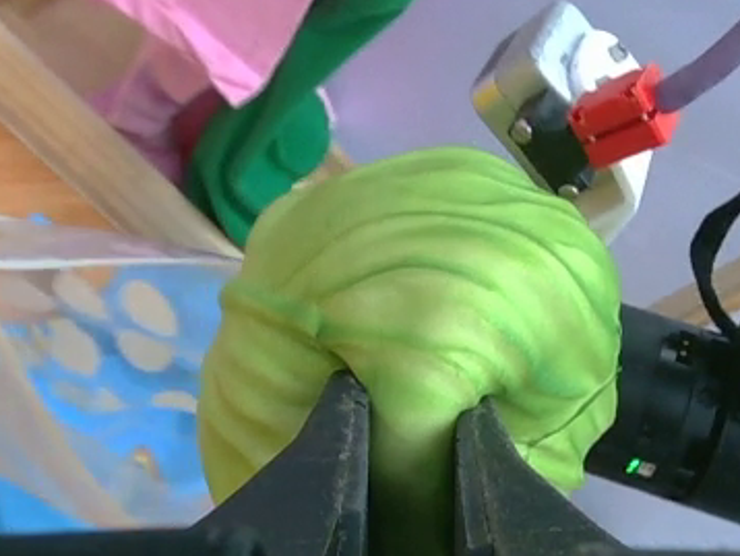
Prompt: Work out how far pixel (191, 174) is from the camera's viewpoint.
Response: 58.7cm

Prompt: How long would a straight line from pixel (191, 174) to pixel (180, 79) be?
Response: 9.7cm

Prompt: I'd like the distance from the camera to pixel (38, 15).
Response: 63.4cm

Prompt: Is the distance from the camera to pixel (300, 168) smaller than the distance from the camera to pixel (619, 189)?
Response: No

